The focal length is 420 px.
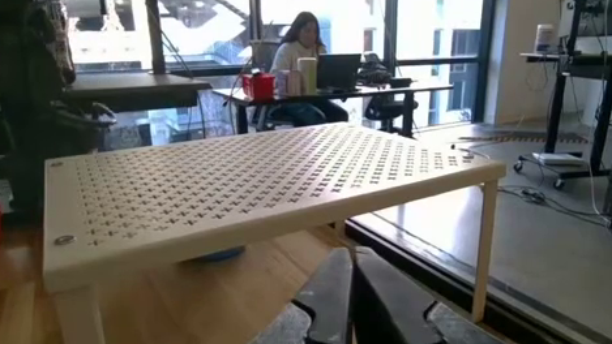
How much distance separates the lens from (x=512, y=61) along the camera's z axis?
15.510 ft

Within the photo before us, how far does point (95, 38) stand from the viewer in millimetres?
3076

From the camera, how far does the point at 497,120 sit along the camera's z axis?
4.990m

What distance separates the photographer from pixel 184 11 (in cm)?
336.0

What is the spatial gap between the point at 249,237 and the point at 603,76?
3.339 m

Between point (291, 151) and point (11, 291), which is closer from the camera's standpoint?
point (291, 151)

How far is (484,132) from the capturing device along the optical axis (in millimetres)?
4683

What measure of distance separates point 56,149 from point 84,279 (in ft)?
1.399

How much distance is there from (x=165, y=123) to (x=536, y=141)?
11.636 ft

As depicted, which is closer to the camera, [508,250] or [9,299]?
[9,299]

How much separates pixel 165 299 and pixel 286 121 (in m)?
2.926

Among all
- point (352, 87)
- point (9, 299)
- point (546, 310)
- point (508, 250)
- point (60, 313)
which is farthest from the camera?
point (352, 87)

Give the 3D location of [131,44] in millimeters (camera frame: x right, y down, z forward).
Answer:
(-1291, -937, 3195)

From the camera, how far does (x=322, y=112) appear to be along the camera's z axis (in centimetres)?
323.5

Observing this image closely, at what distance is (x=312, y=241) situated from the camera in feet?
1.785

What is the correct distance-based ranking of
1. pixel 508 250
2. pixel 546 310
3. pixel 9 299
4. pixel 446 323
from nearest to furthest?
pixel 446 323
pixel 9 299
pixel 546 310
pixel 508 250

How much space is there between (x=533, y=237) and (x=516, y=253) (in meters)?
0.244

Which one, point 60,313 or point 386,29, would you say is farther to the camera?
point 386,29

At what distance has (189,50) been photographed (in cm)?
346.1

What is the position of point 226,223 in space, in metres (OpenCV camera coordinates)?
(-0.042, 0.028, 0.227)

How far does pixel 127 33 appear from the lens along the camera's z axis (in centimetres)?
316.3

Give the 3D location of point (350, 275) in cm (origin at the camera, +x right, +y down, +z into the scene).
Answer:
(0.9, 2.1, 8.5)

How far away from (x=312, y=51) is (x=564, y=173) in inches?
81.09
